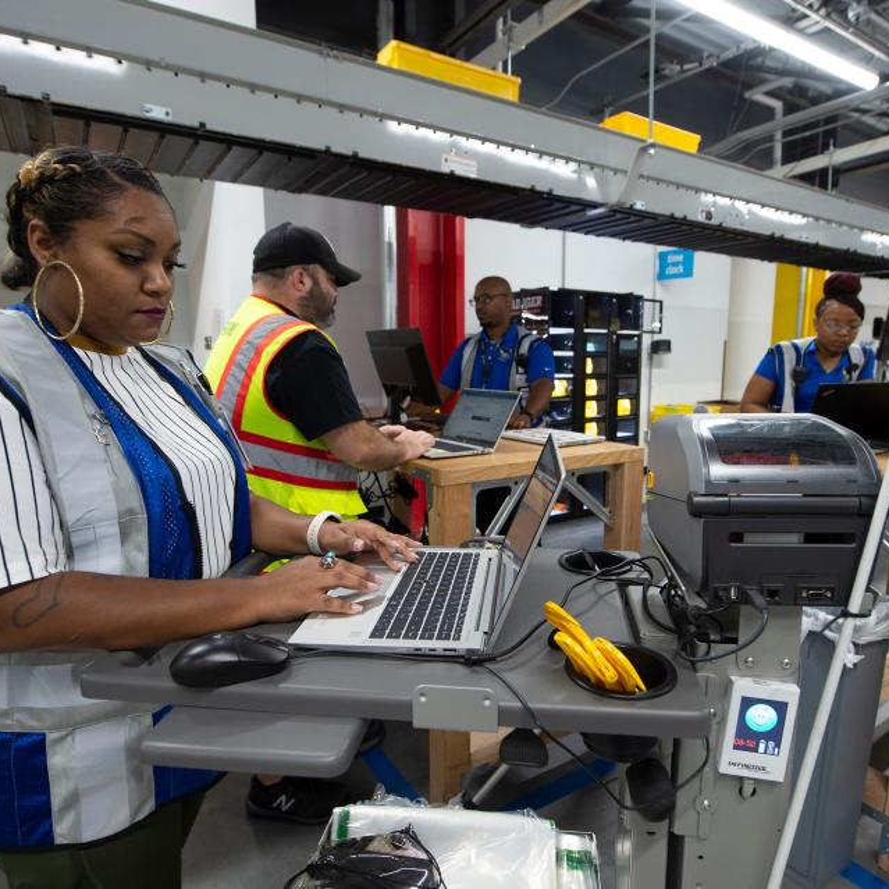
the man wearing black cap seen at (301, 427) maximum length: 4.7 ft.
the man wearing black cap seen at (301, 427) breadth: 1.5 ft.
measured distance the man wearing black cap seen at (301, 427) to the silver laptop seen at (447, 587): 2.5 ft.
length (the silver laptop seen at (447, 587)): 1.4 ft.
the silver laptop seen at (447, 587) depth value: 3.4 ft.
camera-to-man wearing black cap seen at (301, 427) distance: 5.4 ft.
